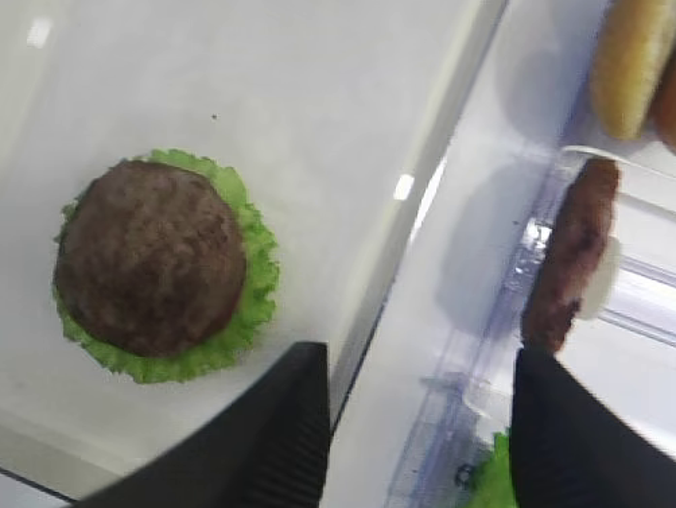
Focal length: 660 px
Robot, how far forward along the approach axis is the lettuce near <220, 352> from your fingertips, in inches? 7.0in
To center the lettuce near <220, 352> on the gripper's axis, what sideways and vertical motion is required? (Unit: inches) Left: 4.0in; down: 4.0in
